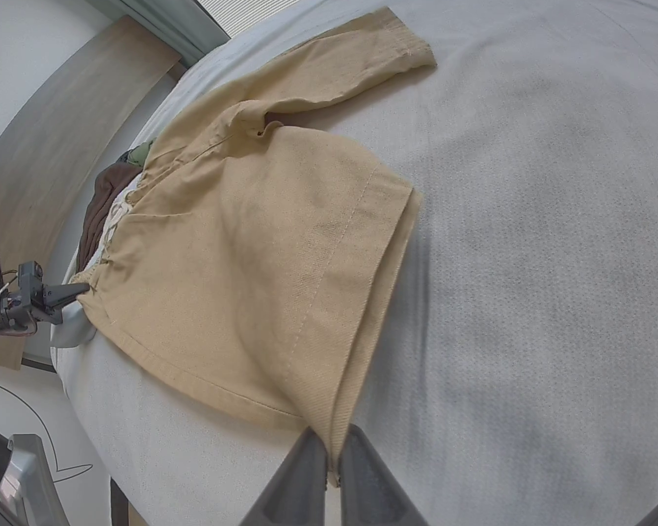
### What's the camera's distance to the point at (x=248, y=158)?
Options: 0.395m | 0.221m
0.221m

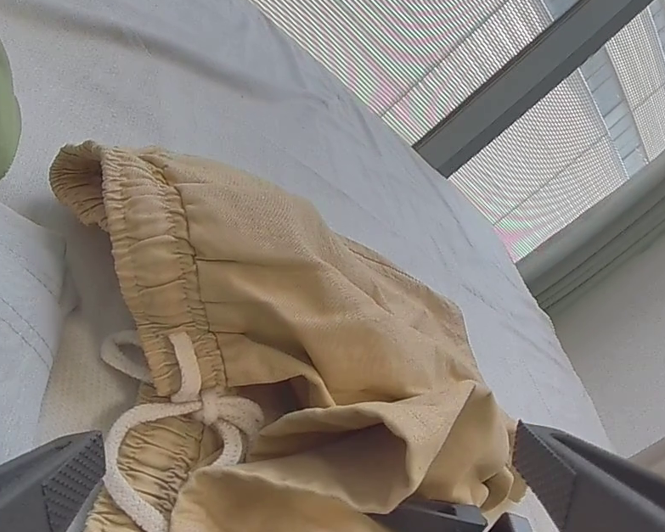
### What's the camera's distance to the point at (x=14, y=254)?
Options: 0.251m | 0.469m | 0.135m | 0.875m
0.135m

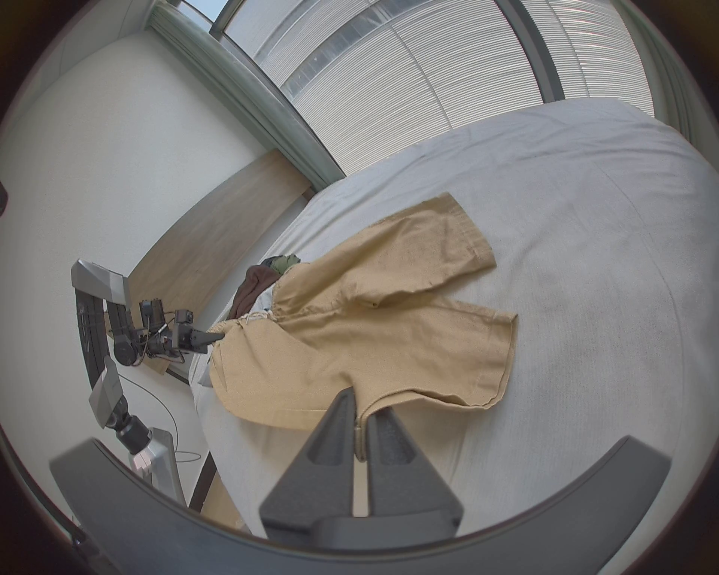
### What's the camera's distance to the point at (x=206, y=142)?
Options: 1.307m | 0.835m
0.835m

